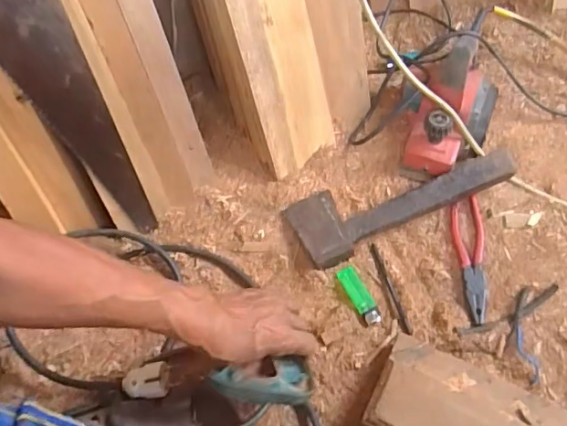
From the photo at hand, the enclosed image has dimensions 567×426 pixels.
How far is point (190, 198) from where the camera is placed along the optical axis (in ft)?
2.56

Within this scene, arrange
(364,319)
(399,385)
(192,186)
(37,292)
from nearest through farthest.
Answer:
1. (37,292)
2. (399,385)
3. (364,319)
4. (192,186)

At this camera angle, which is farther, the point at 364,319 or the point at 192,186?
the point at 192,186

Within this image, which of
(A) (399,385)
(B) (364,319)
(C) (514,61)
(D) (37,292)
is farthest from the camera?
(C) (514,61)

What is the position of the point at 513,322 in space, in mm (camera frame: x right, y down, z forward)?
(302, 142, 668)

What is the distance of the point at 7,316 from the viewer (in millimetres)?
455

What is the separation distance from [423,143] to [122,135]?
16.81 inches

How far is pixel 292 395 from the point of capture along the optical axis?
54.2cm

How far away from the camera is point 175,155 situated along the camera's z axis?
0.72 meters

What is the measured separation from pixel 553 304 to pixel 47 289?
596mm

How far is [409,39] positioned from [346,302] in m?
0.60

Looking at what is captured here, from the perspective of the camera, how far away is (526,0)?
0.99 m

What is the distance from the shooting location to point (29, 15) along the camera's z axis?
54.5 cm

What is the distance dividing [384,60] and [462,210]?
353mm

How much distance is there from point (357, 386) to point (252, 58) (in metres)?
0.45

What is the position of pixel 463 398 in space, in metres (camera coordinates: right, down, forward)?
(0.204, 0.206, 0.592)

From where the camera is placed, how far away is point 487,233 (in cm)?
73.4

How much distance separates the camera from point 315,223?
749mm

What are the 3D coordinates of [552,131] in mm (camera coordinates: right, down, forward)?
(461, -139, 830)

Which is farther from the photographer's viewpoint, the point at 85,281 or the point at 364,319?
the point at 364,319

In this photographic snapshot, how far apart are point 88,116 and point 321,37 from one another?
1.212 ft

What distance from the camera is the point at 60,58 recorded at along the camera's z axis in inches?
23.14

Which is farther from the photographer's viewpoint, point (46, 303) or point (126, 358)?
point (126, 358)
